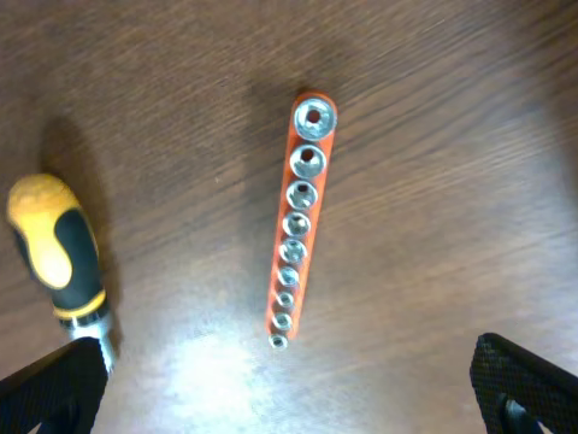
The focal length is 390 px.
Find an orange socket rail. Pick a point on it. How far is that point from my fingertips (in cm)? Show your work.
Where the fingertips would meet: at (287, 356), depth ≈ 9.5 cm
Orange socket rail: at (316, 112), depth ≈ 14.6 cm
Forward = object depth − fingertip depth = 14.6 − 9.5 = 5.1 cm
Right of the fingertips ≈ 1.0 cm
Down from the fingertips ≈ -7.3 cm
Straight-line distance = √(forward² + right² + down²) = √(5.1² + 1.0² + (-7.3)²) = 9.0 cm
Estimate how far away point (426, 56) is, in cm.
15.1
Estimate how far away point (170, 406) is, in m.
0.24
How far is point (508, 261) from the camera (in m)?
0.18
